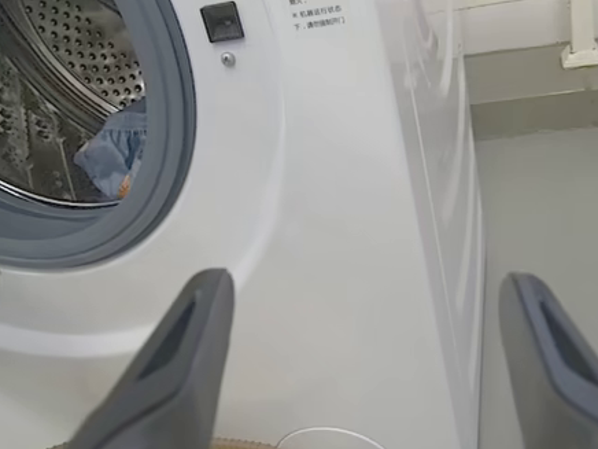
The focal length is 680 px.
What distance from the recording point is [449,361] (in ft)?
1.569

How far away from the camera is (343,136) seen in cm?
38.1

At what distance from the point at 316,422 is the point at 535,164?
0.665m

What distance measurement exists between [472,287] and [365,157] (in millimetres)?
316

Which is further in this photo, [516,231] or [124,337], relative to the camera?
[516,231]

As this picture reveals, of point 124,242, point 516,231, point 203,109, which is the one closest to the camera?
point 203,109

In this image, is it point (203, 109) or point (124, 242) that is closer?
point (203, 109)

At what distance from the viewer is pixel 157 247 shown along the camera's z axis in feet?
1.608

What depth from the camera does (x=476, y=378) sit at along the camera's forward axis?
0.611 m

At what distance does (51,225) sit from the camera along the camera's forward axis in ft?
1.786

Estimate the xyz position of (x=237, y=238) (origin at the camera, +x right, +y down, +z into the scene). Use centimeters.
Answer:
(-4.1, 1.0, 46.3)

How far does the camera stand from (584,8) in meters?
1.015

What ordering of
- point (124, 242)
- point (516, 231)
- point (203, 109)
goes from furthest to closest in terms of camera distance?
point (516, 231) > point (124, 242) > point (203, 109)

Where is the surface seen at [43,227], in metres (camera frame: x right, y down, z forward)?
(-0.200, 0.002, 0.545)

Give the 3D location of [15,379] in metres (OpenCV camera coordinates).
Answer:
(-0.236, 0.130, 0.587)

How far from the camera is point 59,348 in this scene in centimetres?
55.7

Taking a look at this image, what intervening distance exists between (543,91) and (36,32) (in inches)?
29.55

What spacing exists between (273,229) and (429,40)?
0.603 feet

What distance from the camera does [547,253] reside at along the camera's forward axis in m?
0.840

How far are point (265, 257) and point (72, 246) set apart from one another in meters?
0.162

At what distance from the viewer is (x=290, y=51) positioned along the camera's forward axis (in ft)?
1.179

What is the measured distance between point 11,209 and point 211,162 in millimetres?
214

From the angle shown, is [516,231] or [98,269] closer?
[98,269]
